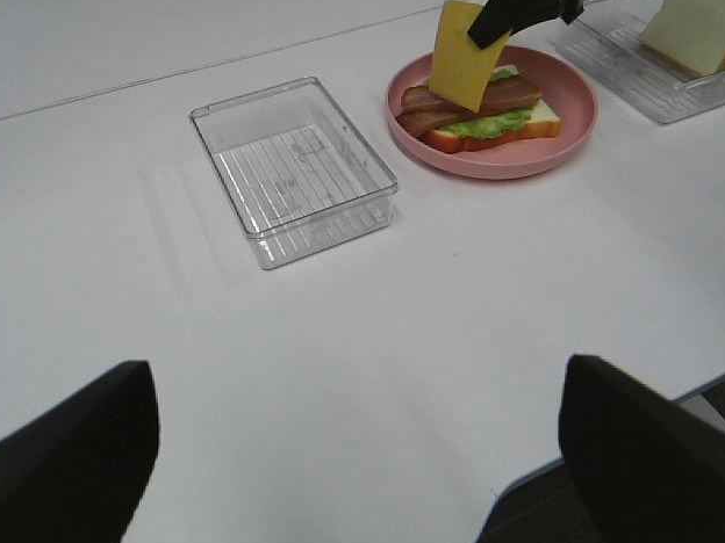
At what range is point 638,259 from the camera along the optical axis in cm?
47.2

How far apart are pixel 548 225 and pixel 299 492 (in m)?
0.301

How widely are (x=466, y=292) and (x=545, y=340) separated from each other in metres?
0.069

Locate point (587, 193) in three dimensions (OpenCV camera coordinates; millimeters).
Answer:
(205, -72, 524)

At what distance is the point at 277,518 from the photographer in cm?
35.2

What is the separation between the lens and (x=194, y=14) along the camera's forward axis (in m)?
0.776

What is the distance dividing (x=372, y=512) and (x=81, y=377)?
229 millimetres

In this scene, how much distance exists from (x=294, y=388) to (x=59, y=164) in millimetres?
363

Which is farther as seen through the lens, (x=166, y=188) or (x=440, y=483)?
(x=166, y=188)

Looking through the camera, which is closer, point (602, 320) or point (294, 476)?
point (294, 476)

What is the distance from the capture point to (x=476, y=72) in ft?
1.680

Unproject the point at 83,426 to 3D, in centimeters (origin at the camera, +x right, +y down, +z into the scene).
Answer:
(-4.4, 2.4, 9.1)

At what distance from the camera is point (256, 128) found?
0.583 meters

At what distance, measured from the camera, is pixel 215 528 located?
1.148ft

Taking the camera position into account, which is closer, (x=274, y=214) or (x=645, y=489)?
(x=645, y=489)

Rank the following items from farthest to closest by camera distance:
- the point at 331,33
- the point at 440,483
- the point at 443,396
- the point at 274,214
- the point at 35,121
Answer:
the point at 331,33 → the point at 35,121 → the point at 274,214 → the point at 443,396 → the point at 440,483

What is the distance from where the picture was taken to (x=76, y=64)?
0.702 m

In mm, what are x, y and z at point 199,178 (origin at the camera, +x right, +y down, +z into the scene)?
(-160, -92, 557)

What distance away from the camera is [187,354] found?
0.428m

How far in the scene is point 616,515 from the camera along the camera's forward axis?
10.3 centimetres

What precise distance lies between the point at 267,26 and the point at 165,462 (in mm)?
580

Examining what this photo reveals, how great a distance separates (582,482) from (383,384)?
0.972ft

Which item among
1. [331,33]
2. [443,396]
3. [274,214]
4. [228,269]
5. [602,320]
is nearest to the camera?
[443,396]
